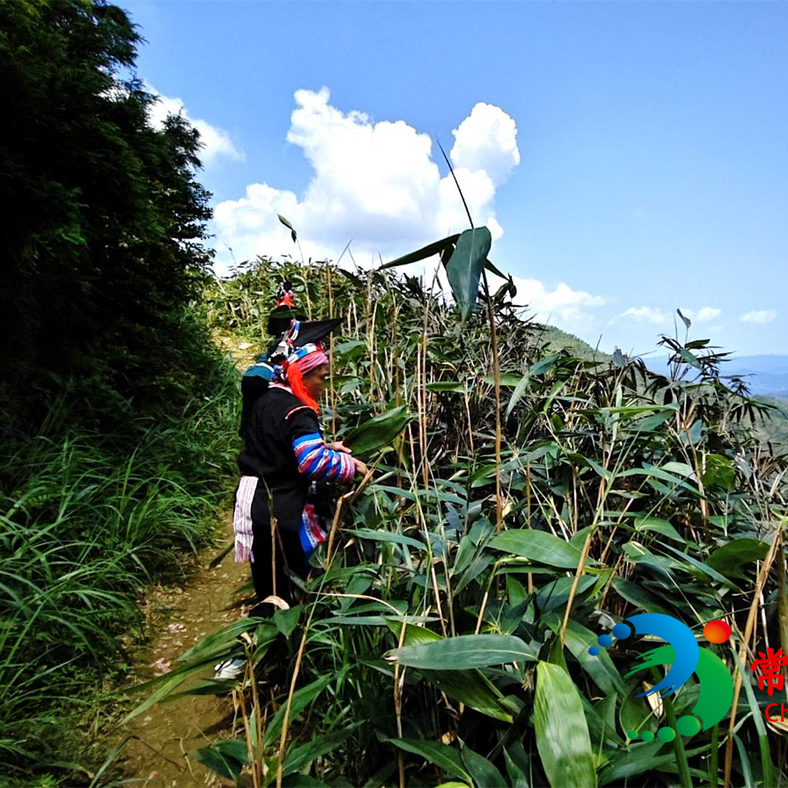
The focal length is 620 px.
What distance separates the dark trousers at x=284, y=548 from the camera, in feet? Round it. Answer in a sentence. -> The dark trousers at x=284, y=548 has a depth from the camera of 10ft.
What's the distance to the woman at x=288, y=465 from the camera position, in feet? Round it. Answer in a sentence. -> Seen from the camera, the woman at x=288, y=465 lies at a depth of 10ft.
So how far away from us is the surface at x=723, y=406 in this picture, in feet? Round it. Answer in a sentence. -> Relative to the camera, the surface at x=723, y=406 sits at a depth of 10ft.
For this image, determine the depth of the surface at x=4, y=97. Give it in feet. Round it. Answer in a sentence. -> In this image, the depth of the surface at x=4, y=97 is roughly 11ft.
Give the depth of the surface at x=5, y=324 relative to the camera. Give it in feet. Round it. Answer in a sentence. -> The z-distance from the camera to the surface at x=5, y=324 is 11ft.
